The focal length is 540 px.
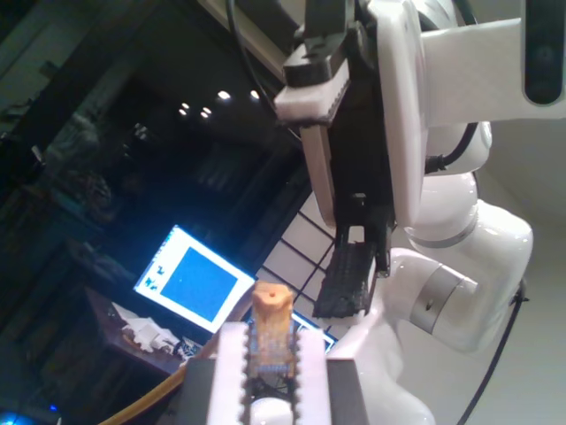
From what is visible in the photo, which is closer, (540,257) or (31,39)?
(31,39)

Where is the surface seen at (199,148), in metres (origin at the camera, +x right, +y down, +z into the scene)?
(-0.400, -0.323, 2.552)

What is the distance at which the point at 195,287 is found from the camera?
214.3cm

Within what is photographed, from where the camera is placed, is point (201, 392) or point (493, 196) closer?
point (201, 392)

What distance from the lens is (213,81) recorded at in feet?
8.380

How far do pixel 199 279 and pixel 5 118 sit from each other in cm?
99.4

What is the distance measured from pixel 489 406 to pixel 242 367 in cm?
280.7

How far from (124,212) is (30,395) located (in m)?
0.961

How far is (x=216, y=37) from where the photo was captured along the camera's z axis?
2529 mm

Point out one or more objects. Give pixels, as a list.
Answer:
- cable (271, 330)

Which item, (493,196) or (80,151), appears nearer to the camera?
(80,151)

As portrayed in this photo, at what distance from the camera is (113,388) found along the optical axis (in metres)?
1.709

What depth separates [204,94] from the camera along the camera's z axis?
2.543 m

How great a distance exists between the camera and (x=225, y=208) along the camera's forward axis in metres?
2.621

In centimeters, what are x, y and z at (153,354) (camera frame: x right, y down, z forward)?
(-42.2, 44.5, 175.3)

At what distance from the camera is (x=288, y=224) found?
2724mm

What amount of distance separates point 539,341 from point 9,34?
271.9 cm

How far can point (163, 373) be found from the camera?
5.480 feet
